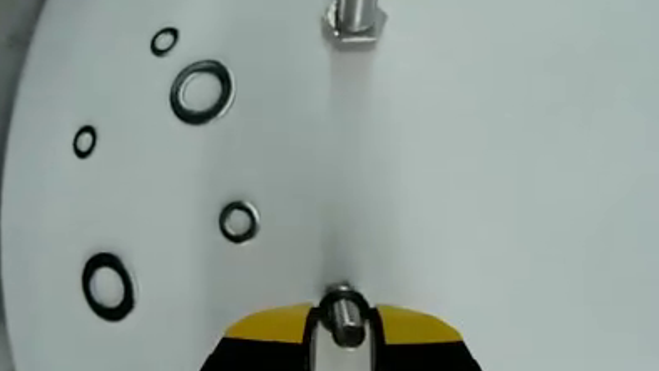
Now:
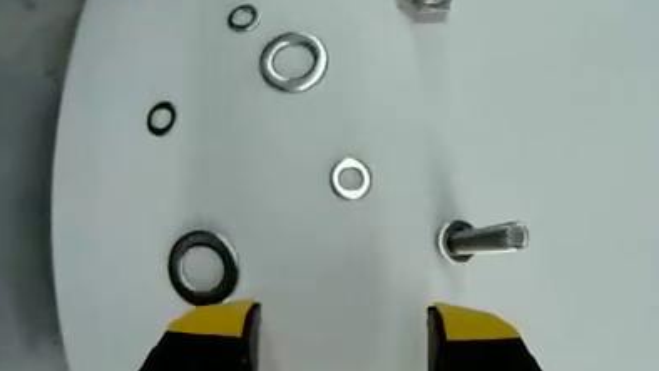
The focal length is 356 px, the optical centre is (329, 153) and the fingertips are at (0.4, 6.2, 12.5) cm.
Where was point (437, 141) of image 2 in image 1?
[343, 183]
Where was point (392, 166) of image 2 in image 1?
[284, 210]
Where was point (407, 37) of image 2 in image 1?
[325, 68]
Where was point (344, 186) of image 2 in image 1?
[232, 228]
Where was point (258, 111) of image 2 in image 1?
[165, 141]
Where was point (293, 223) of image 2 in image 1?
[184, 256]
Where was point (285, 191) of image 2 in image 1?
[179, 225]
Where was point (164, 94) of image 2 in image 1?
[89, 118]
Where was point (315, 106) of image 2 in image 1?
[218, 139]
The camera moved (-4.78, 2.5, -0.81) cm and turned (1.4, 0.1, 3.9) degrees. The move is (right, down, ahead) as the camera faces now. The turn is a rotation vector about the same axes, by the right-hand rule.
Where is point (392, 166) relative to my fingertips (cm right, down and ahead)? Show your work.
In image 1: (284, 210)
Lens distortion: small
Corrected for the turn = (284, 210) rotated by (-1.4, -0.1, -3.9) degrees = (287, 222)
Shift in x = 287 − 392 = -105 px
Pixels from centre = 287 − 329 = -42 px
Depth = (focal length × move right − pixels from centre × move ahead) / shift = (356 × (-4.78) − (-42) × (-0.81)) / (-105) = (-1701.68 − 34.02) / (-105) = -1735.7 / (-105) = 16.5 cm
Right of the camera = (x − centre x) × depth / focal length = (392 − 329) × 16.5 / 356 = 2.9 cm
Down from the camera = (y − centre y) × depth / focal length = (166 − 153) × 16.5 / 356 = 0.6 cm
From the fingertips = (right, down, depth) − fingertips = (2.9, 0.6, 16.5) − (0.4, 6.2, 12.5) = (2.5, -5.6, 4.0) cm
Between the fingers? no
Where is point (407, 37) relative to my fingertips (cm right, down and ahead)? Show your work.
In image 1: (325, 68)
Lens distortion: small
Corrected for the turn = (325, 68) rotated by (-1.4, -0.1, -3.9) degrees = (319, 78)
Shift in x = 319 − 407 = -88 px
Pixels from centre = 319 − 329 = -10 px
Depth = (focal length × move right − pixels from centre × move ahead) / shift = (356 × (-4.78) − (-10) × (-0.81)) / (-88) = (-1701.68 − 8.1) / (-88) = -1709.78 / (-88) = 19.4 cm
Right of the camera ≈ 4.5 cm
Down from the camera ≈ -6.7 cm
From the fingertips = (right, down, depth) − fingertips = (4.5, -6.7, 19.4) − (0.4, 6.2, 12.5) = (4.1, -12.9, 6.9) cm
Between the fingers? no
